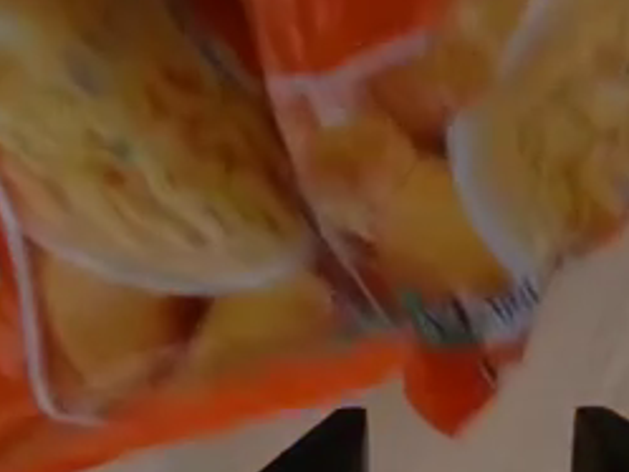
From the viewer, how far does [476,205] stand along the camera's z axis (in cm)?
12.0

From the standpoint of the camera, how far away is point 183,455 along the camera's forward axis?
17.6 centimetres

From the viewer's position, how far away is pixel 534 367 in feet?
0.58

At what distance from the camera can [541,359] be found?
6.89 inches

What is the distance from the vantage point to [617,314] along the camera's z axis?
0.17 m

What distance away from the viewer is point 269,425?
175 millimetres

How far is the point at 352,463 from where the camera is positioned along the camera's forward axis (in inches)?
3.41
